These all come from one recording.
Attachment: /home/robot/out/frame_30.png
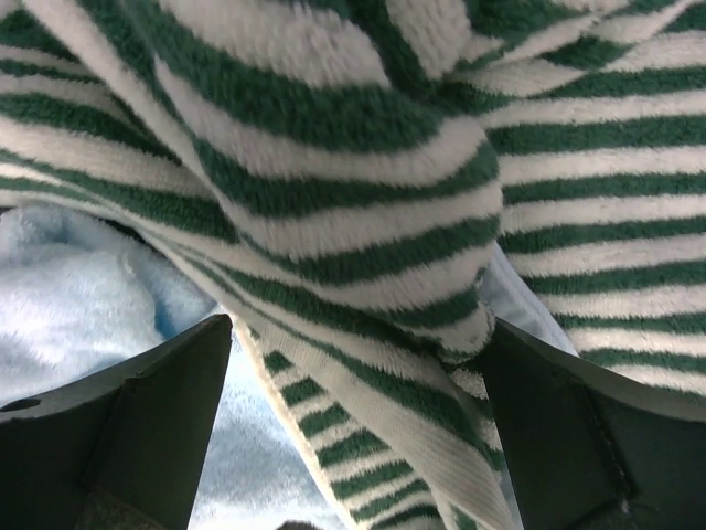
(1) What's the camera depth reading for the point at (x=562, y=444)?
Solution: Roughly 3.5 in from the viewpoint.
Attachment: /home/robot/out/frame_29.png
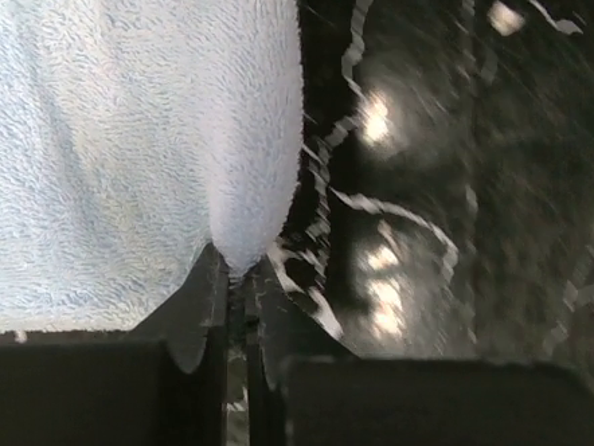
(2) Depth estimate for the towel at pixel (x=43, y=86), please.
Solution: Roughly 4.9 in from the viewpoint.
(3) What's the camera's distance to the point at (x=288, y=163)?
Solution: Roughly 5.3 in from the viewpoint.
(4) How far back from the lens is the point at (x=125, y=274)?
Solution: Around 5.5 in.
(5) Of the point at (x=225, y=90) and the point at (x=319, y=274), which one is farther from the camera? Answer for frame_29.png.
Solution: The point at (x=319, y=274) is further.
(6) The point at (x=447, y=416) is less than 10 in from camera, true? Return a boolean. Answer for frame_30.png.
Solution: True
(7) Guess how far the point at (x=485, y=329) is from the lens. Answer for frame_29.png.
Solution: 6.3 in from the camera.
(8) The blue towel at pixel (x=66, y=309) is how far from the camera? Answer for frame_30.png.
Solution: 5.5 in, roughly.
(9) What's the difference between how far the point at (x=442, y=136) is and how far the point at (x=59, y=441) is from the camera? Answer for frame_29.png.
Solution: It's 4.3 in farther away.
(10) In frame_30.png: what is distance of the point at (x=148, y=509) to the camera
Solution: It's roughly 3.6 in from the lens.
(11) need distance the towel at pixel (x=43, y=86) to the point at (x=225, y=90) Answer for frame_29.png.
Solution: roughly 1.8 in
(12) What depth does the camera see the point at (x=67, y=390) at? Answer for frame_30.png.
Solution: It's 3.3 in away.
